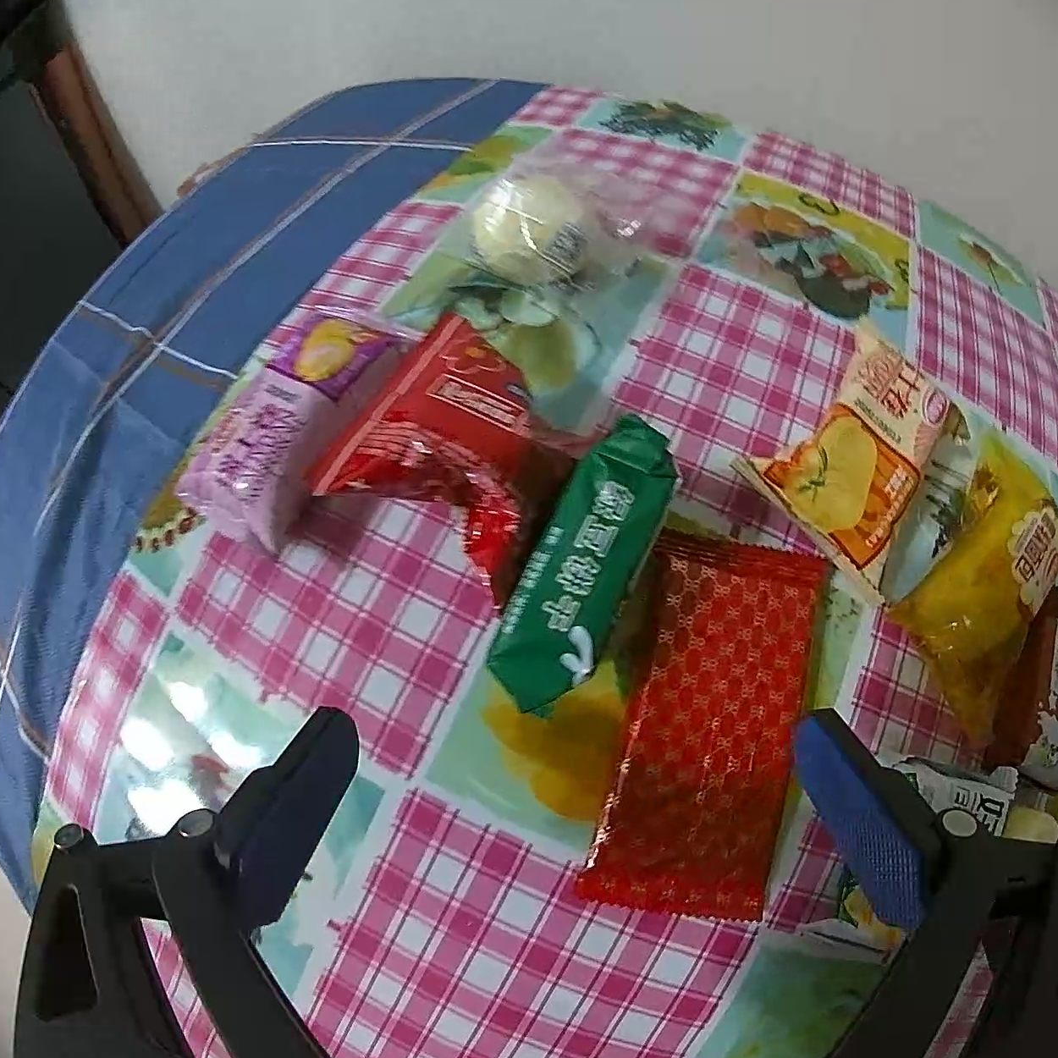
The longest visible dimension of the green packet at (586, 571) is 7.9 centimetres.
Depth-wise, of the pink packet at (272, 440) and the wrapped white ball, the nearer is the pink packet.
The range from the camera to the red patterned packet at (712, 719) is 14.5 centimetres.
